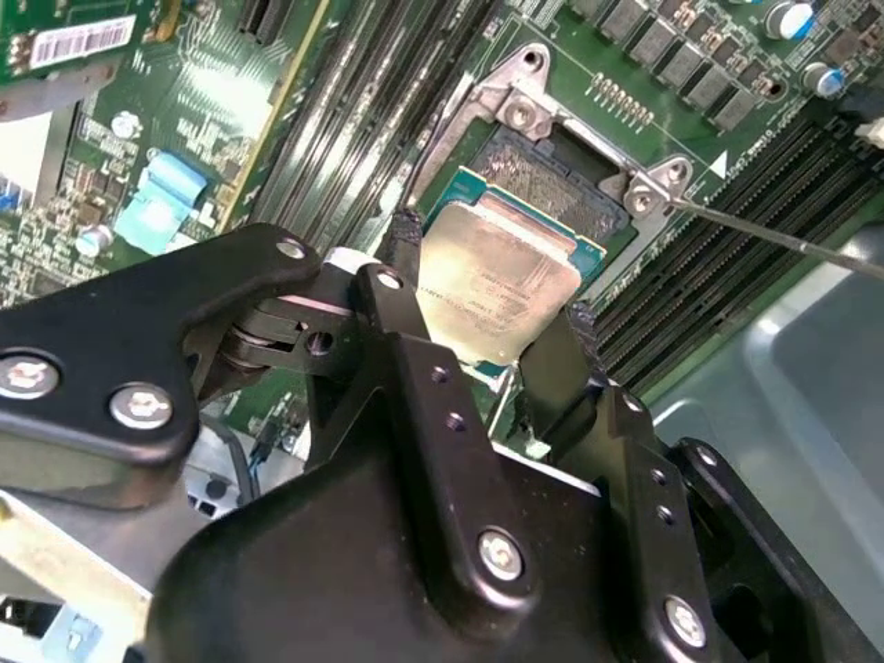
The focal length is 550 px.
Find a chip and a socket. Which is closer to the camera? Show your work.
Chip: pixel (499, 268), depth ~ 14.1 cm
Socket: pixel (547, 171), depth ~ 16.6 cm
Depths: 14.1 < 16.6
Answer: chip
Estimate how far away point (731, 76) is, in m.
0.149
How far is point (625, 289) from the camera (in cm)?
19.0
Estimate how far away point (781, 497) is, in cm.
15.8
